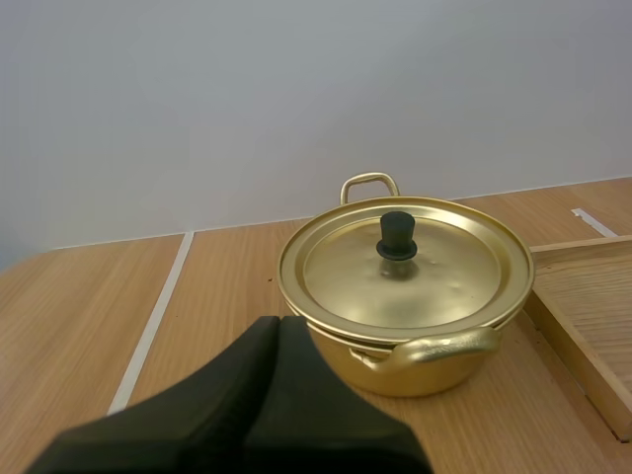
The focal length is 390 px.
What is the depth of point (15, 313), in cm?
37.5
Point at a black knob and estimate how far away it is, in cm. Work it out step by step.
Pixel: (398, 247)
Endpoints: (396, 211), (396, 260)
Span in the image = 260 - 211 = 49 px
Actual span ≈ 3.3 cm
Depth = focal length * actual span / span in the image = 390 * 3.3 / 49 = 26.3 cm
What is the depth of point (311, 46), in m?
0.38
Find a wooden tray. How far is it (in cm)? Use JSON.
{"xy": [580, 301], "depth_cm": 29.8}
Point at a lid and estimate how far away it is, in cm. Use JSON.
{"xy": [396, 269], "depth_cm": 25.0}
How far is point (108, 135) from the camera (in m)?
0.41
